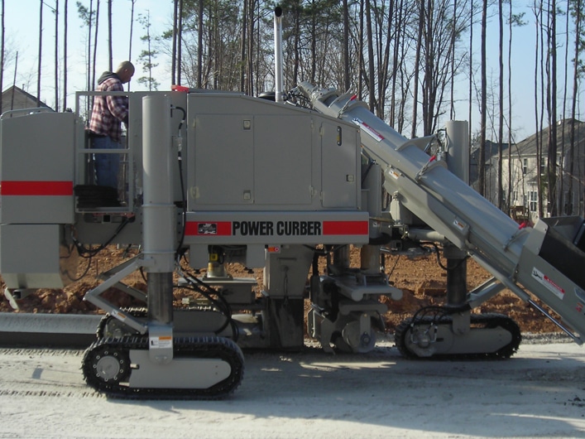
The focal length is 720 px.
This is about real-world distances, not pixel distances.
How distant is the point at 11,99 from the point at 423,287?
1579 inches

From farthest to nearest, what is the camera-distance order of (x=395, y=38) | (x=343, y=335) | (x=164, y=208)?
(x=395, y=38), (x=343, y=335), (x=164, y=208)

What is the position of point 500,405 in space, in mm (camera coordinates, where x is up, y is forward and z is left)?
(-1779, 6860, -1989)

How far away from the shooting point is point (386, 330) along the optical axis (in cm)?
1050

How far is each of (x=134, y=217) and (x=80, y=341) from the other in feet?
8.35

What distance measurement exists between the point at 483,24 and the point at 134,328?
28.1 metres

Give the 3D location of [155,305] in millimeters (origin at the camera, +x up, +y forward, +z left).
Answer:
(-820, 6991, 1306)

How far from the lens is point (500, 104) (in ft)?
120

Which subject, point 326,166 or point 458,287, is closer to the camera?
point 326,166

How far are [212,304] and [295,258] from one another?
1202 millimetres

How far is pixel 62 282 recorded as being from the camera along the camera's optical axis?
23.8ft

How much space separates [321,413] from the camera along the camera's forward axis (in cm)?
651

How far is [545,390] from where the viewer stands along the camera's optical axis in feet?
24.4

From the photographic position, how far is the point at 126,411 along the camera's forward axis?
651cm

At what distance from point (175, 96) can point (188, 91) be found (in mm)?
157

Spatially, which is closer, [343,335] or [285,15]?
[343,335]

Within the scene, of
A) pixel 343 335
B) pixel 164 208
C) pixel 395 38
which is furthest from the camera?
pixel 395 38

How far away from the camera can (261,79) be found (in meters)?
35.3

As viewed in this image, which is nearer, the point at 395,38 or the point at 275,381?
the point at 275,381

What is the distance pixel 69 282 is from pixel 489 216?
4482 mm

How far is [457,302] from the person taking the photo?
892cm

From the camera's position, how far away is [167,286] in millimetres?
6990

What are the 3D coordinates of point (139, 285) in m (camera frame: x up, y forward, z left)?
(-1.13, 12.54, 2.62)
